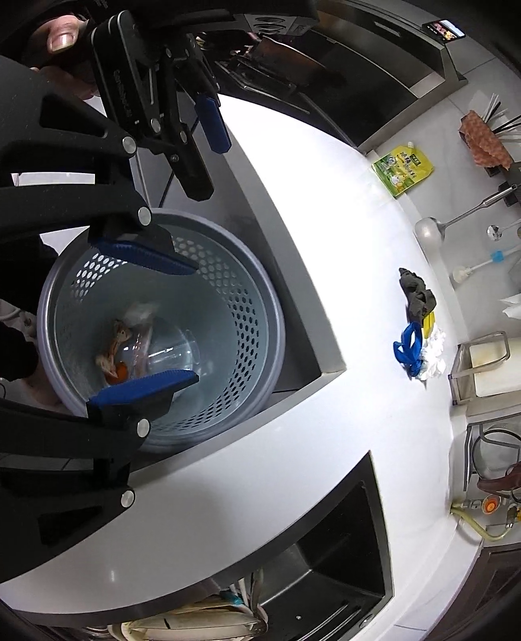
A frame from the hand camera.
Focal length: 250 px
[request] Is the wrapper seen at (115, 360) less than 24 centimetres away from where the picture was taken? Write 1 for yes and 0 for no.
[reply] 0
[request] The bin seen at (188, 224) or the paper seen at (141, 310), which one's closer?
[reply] bin
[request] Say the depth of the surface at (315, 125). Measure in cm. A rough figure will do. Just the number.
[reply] 47
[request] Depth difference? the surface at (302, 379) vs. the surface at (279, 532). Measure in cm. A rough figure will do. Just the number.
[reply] 16
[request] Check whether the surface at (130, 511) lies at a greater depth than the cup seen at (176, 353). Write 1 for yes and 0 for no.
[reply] 0
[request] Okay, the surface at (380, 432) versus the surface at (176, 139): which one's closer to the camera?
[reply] surface at (176, 139)
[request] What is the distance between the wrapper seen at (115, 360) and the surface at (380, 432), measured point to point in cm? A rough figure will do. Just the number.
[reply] 43
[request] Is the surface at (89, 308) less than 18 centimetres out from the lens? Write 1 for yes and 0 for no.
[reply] 0
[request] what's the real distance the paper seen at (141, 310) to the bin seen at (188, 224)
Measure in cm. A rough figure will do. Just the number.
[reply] 22
